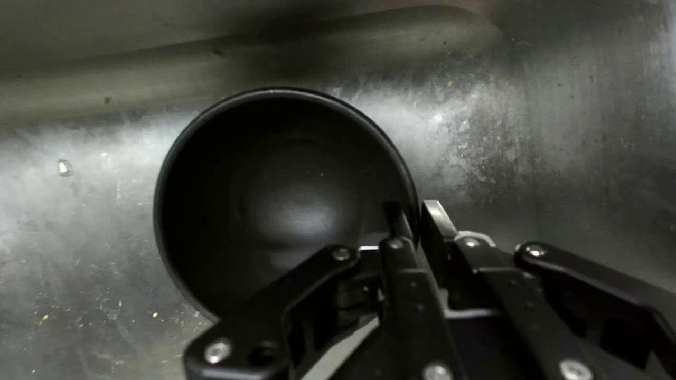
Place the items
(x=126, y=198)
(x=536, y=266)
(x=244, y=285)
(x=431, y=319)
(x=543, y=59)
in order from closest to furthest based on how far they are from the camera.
(x=431, y=319)
(x=536, y=266)
(x=543, y=59)
(x=244, y=285)
(x=126, y=198)

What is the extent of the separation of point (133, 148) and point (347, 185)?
0.132m

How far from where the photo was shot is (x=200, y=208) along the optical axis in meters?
0.206

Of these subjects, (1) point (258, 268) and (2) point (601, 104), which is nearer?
(2) point (601, 104)

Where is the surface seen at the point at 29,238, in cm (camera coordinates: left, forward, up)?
(19.5, 24.4, -3.0)

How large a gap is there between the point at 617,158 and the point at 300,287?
0.121 m

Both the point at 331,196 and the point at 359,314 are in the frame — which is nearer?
the point at 359,314

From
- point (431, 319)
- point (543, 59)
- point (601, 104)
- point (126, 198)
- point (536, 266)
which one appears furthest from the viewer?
point (126, 198)

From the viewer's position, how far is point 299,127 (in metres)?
0.201

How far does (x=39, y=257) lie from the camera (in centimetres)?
24.6

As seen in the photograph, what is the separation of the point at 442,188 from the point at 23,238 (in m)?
0.260

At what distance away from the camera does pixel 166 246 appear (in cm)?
18.9

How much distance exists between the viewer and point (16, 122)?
0.232 meters

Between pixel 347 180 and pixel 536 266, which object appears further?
pixel 347 180

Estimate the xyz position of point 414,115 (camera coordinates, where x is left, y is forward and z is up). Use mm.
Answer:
(-41, 214, 42)

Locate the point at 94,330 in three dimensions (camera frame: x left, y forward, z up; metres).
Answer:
(0.159, 0.250, -0.090)

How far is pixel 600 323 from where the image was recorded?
0.103 metres

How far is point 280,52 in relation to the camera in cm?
21.1

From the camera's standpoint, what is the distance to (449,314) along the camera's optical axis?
0.099 meters

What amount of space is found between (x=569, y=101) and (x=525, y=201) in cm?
6.2

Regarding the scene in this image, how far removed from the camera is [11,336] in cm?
25.2

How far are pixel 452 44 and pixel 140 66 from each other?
0.171 m

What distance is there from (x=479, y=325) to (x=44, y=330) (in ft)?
0.922
